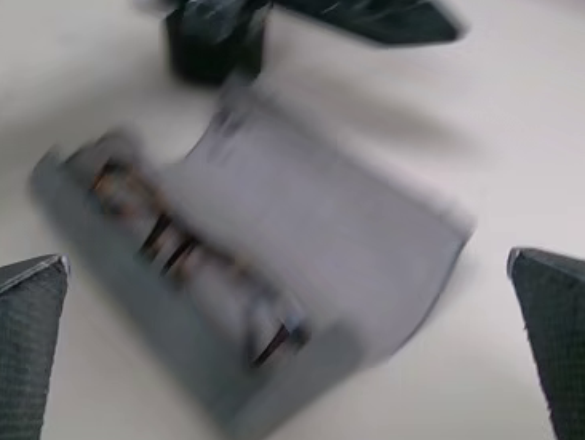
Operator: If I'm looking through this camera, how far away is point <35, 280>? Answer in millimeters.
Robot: approximately 86 millimeters
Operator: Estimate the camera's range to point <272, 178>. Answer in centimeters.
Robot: approximately 29.7 centimeters
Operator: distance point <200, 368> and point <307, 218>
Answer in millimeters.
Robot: approximately 94 millimeters
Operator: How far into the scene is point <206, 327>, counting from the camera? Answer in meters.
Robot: approximately 0.212 meters
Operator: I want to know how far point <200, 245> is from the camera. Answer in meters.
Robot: approximately 0.233 meters
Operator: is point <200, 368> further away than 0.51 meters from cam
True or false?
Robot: false
